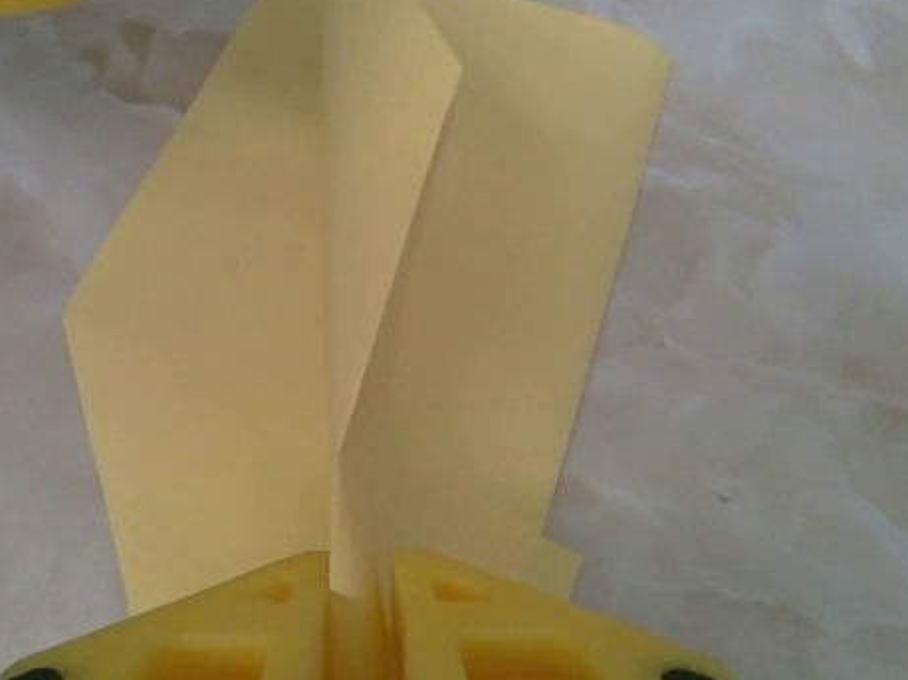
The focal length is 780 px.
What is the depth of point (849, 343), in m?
0.136
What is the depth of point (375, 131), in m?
0.161
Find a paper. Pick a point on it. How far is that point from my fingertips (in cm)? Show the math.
Where the fingertips would meet: at (368, 590), depth ≈ 9.3 cm
Paper: at (334, 322), depth ≈ 14.1 cm
Ahead = object depth - fingertip depth = 14.1 - 9.3 = 4.8 cm
Right of the fingertips ≈ -0.6 cm
Down from the fingertips ≈ -3.1 cm
Straight-line distance = √(ahead² + right² + down²) = √(4.8² + (-0.6)² + (-3.1)²) = 5.7 cm
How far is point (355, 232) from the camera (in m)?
0.149
